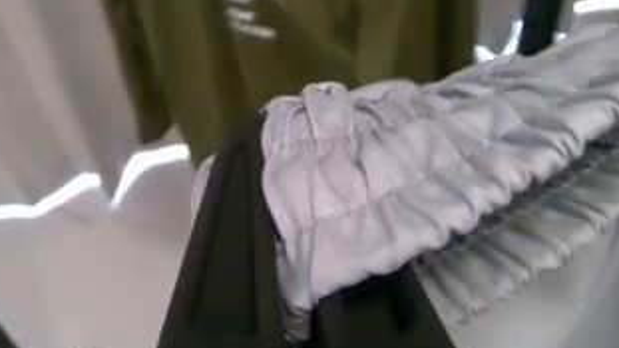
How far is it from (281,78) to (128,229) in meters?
0.88

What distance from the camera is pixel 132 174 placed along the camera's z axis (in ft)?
4.78

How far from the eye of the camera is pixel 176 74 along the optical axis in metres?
0.65

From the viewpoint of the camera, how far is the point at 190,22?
597 millimetres

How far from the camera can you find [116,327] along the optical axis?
119.1 cm

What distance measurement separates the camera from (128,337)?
117.7 cm

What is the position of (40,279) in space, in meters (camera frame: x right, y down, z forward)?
(-0.554, 0.218, 1.278)

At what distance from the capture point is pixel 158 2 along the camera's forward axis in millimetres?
595

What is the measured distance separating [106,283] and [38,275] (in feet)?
0.51

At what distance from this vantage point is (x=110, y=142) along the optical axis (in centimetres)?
138.8

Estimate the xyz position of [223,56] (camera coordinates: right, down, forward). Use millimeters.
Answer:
(-84, -114, 617)

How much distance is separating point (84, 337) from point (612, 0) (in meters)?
1.55

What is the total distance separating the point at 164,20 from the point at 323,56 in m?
0.17

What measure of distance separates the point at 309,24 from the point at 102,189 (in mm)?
1030

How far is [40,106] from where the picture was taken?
4.163 feet

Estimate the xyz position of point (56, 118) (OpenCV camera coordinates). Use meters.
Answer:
(-0.529, -0.116, 1.293)

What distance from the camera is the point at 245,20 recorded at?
0.56m
